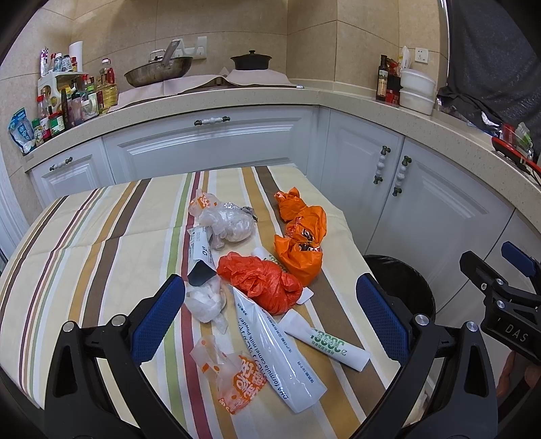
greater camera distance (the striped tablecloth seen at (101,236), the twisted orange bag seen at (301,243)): the striped tablecloth
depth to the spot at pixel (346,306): 203 millimeters
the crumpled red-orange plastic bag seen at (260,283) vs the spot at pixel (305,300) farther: the spot at pixel (305,300)
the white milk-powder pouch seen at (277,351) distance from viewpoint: 142 millimeters
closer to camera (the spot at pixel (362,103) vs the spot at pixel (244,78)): the spot at pixel (362,103)
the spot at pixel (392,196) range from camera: 528 millimeters
